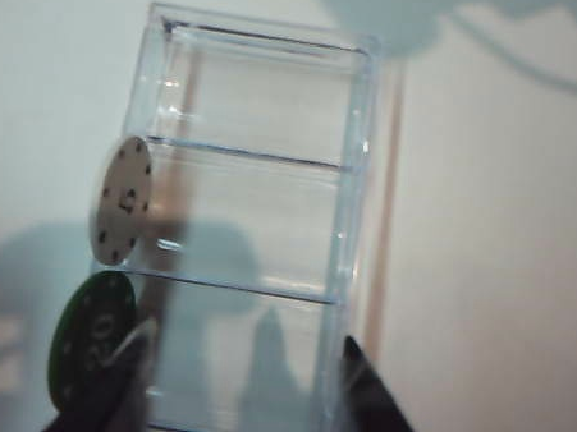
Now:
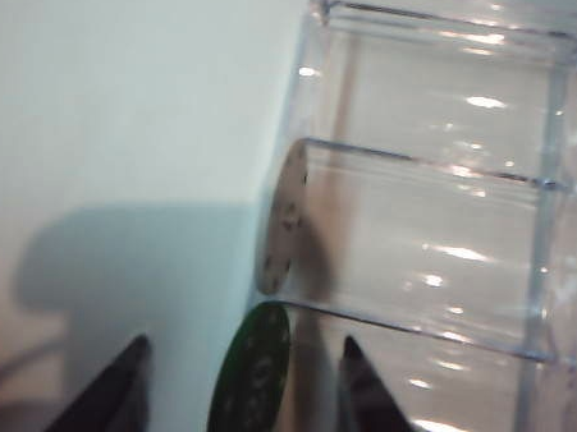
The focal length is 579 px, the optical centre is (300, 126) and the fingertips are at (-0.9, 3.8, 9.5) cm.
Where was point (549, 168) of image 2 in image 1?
[347, 155]
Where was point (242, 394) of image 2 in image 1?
[81, 342]
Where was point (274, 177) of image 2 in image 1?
[106, 166]
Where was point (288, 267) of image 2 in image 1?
[133, 243]
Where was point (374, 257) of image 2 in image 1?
[209, 233]
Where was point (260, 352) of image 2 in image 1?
[100, 309]
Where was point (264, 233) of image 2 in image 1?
[95, 211]
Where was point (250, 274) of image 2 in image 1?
[89, 247]
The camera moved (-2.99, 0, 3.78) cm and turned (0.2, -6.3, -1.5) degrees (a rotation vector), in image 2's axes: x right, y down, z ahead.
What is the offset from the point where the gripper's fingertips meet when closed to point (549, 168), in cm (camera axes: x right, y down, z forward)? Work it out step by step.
Match in image 1: (347, 155)
Lens distortion: small
With the camera's turn undone = (347, 155) rotated by (-0.2, 6.3, 1.5) degrees = (411, 160)
Parallax in x = 411 - 549 = -138 px
Pixels from centre = 411 - 300 = 111 px
Depth = (focal length * move right - pixels from centre * move ahead) / parallax = (579 * (-2.99) - 111 * 3.78) / (-138) = (-1731.21 - 419.58) / (-138) = -2150.79 / (-138) = 15.6 cm
Right of the camera = (x - centre x) * depth / focal length = (549 - 300) * 15.6 / 579 = 6.7 cm
Down from the camera = (y - centre y) * depth / focal length = (168 - 126) * 15.6 / 579 = 1.1 cm
From the fingertips = (right, down, depth) - fingertips = (6.7, 1.1, 15.6) - (-0.9, 3.8, 9.5) = (7.6, -2.7, 6.1) cm
Would the fingertips close on that exact spot? no
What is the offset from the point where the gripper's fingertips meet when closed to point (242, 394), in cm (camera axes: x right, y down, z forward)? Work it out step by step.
Match in image 1: (81, 342)
Lens distortion: small
With the camera's turn undone = (81, 342) rotated by (-0.2, 6.3, 1.5) degrees = (146, 332)
Parallax in x = 146 - 242 = -96 px
Pixels from centre = 146 - 300 = -154 px
Depth = (focal length * move right - pixels from centre * move ahead) / parallax = (579 * (-2.99) - (-154) * 3.78) / (-96) = (-1731.21 - (-582.12)) / (-96) = -1149.09 / (-96) = 12.0 cm
Right of the camera = (x - centre x) * depth / focal length = (242 - 300) * 12.0 / 579 = -1.2 cm
Down from the camera = (y - centre y) * depth / focal length = (394 - 126) * 12.0 / 579 = 5.6 cm
From the fingertips = (right, down, depth) - fingertips = (-1.2, 5.6, 12.0) - (-0.9, 3.8, 9.5) = (-0.3, 1.8, 2.5) cm
Would the fingertips close on that exact spot? no
